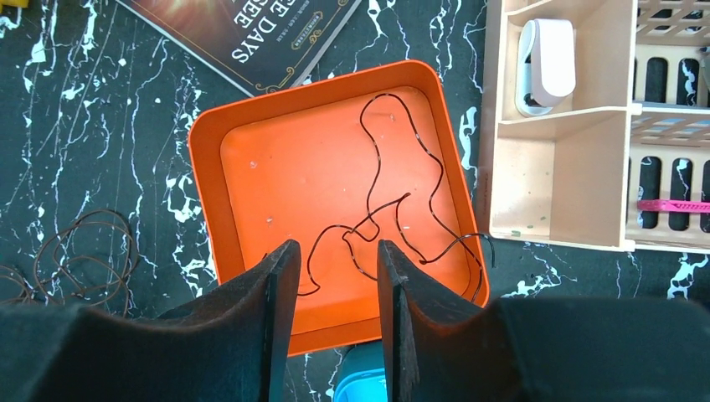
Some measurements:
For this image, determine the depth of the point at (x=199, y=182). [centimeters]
The point at (x=199, y=182) sits about 25.8 centimeters away.
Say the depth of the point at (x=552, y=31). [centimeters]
It's roughly 24.3 centimeters from the lens.
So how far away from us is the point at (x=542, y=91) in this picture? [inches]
Close to 9.4 inches.
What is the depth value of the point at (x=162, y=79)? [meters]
Its depth is about 0.319 meters.
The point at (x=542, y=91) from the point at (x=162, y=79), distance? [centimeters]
Roughly 30.7 centimeters.
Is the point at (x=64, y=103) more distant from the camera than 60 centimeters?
No
